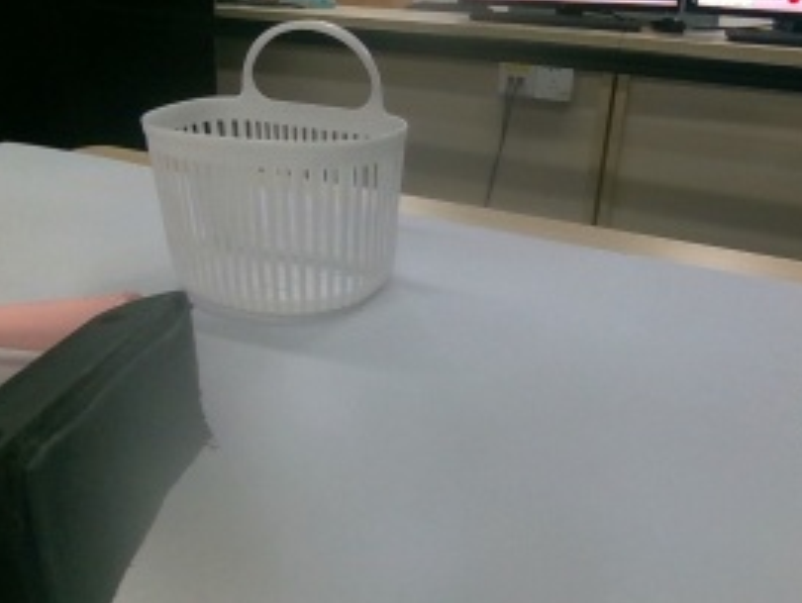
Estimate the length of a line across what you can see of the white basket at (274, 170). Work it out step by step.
Actual size ≈ 12.7 cm
Edges: (161, 197), (402, 147)
Size in pixels = √((402 − 161)² + (197 − 147)²) = 246 px
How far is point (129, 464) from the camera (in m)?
0.070
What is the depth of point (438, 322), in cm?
34.0
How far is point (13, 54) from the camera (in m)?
1.031
